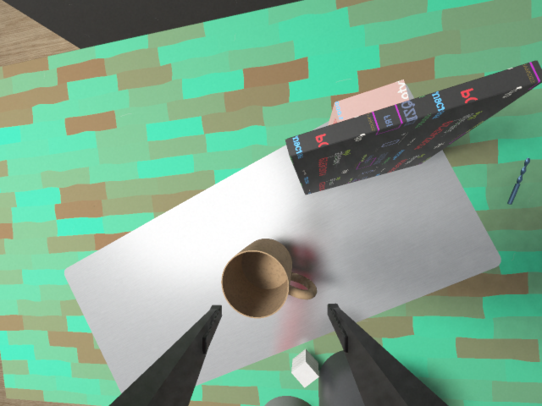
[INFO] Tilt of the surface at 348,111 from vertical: 90°
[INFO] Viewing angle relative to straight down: 10°
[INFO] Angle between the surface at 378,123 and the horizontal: 9°
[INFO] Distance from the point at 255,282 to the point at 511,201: 12.3 inches
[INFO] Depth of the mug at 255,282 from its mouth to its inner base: 2.6 inches
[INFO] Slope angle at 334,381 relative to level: 89°
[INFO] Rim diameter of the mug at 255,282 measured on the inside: 2.8 inches
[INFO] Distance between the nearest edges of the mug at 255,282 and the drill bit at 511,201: 9.2 inches
